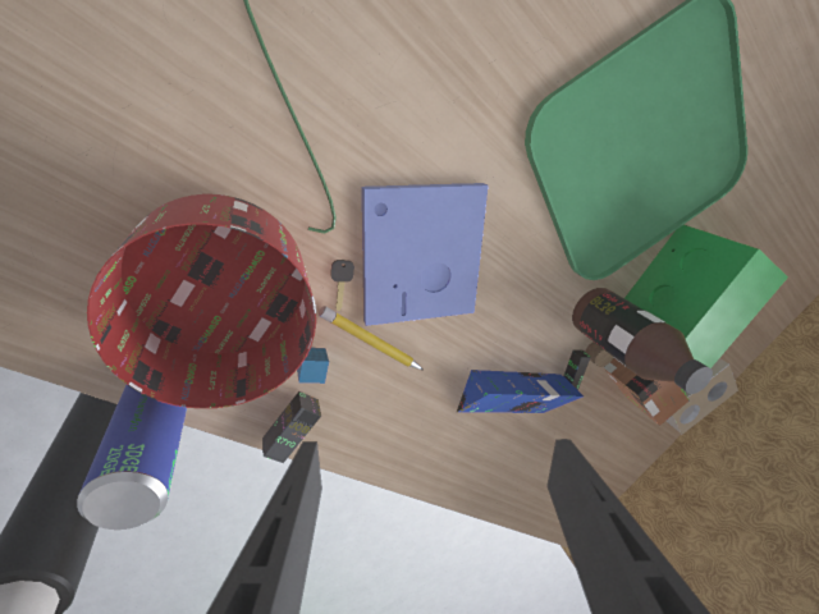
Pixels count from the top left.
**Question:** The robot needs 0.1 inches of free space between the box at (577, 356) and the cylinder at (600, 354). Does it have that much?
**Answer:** yes

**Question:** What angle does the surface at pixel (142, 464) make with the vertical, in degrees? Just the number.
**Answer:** 0

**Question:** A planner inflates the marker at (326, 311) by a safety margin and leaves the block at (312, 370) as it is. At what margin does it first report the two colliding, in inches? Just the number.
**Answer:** 1.1

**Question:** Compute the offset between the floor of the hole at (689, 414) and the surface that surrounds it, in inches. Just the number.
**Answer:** 0.3

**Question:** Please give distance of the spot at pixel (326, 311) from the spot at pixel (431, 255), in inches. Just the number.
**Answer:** 4.5

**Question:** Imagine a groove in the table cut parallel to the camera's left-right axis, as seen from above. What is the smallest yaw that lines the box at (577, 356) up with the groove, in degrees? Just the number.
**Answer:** 80

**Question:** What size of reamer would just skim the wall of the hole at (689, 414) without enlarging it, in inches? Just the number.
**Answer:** 1.3

